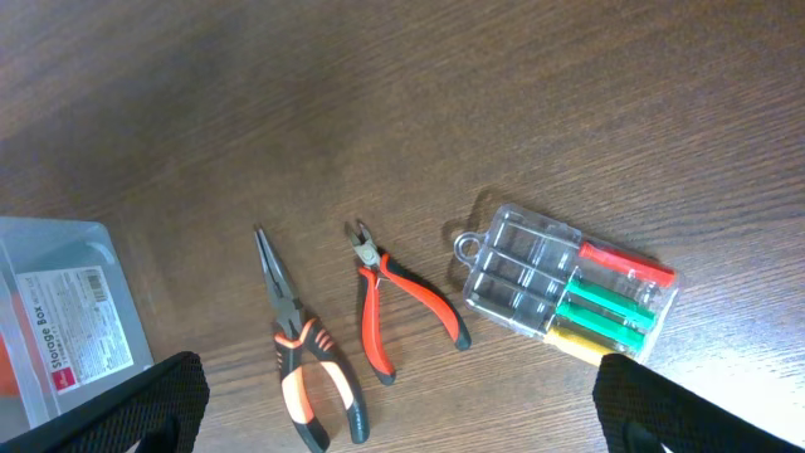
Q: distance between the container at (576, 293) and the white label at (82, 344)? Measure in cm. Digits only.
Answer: 32.5
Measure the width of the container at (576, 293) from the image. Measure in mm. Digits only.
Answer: 70
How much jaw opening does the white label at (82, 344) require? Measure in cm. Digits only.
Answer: 5.7
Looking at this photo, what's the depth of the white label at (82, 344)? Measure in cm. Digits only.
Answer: 27.2
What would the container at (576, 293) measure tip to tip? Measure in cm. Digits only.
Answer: 13.2
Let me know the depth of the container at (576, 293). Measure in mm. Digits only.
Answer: 249
